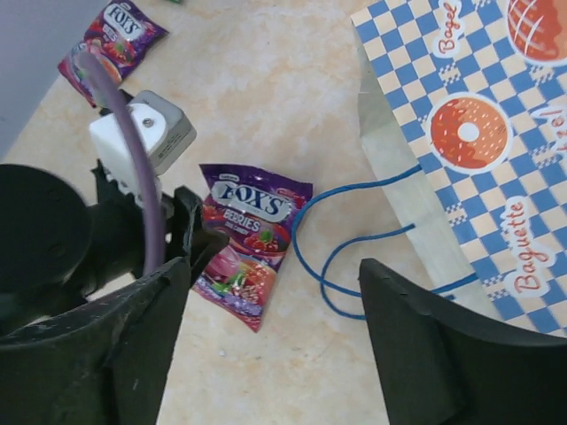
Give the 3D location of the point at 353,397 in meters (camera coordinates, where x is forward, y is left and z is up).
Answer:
(0.336, -0.068, -0.177)

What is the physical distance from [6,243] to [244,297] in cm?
25.0

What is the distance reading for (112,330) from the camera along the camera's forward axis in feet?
0.261

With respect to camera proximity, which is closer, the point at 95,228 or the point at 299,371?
the point at 95,228

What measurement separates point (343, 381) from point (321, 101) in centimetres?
30.9

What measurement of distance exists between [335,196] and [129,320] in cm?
31.5

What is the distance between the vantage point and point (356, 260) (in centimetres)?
36.2

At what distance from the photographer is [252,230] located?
1.234 ft

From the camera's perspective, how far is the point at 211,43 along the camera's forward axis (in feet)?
1.596

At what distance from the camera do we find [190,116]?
0.472 metres

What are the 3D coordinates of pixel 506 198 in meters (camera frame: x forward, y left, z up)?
(0.203, -0.132, 0.010)

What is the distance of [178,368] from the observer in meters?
0.400

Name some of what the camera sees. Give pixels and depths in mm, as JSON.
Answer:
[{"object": "paper bag", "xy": [461, 133], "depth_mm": 214}]

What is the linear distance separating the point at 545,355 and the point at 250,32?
50.7 cm

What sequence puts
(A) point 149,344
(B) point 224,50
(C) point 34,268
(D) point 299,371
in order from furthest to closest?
(B) point 224,50 → (D) point 299,371 → (C) point 34,268 → (A) point 149,344

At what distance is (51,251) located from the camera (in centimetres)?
15.1

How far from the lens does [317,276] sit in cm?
37.0

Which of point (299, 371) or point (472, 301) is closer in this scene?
point (472, 301)
